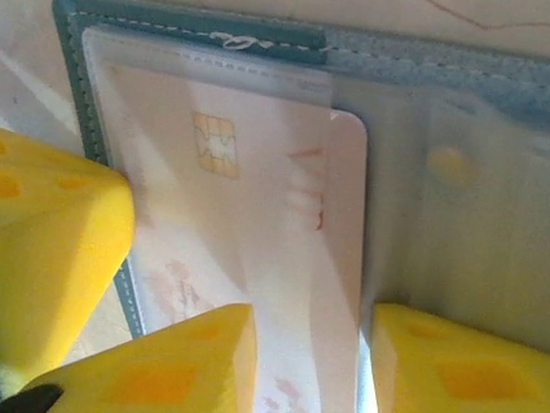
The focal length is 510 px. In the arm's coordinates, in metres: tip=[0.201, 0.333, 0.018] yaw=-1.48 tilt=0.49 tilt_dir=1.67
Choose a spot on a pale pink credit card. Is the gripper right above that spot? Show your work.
Pale pink credit card: at (273, 202)
Going straight down, the gripper lands at: (322, 315)
Error right in the image ≈ -0.010 m
Error up in the image ≈ 0.023 m
Image right, in the arm's axes = (cos(yaw), sin(yaw)) = (cos(-1.48), sin(-1.48)) = (0.091, -0.996)
Image up, in the arm's axes = (-sin(yaw), cos(yaw)) = (0.996, 0.091)
Move = error right × image right + error up × image up = -0.010 × (0.091, -0.996) + 0.023 × (0.996, 0.091) = (0.022, 0.012) m
New position = tip + move = (0.201, 0.333) + (0.022, 0.012) = (0.223, 0.345) m
Distance to move = √(0.022² + 0.012²) = 0.025 m
Lined up (within 0.02 m)? 0.025 ≥ 0.02, so no
